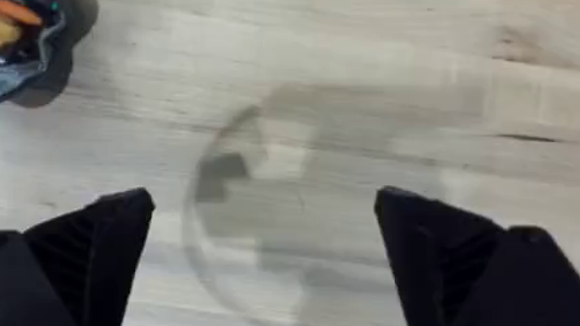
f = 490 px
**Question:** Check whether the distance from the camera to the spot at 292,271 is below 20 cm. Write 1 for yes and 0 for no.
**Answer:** 0

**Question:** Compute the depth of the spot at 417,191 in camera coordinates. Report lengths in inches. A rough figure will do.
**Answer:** 16

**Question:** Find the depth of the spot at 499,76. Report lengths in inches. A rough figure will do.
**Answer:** 16

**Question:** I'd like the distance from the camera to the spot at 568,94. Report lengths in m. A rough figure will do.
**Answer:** 0.41

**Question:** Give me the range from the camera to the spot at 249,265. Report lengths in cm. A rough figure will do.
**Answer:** 40

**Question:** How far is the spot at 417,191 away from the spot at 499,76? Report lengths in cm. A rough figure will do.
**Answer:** 11

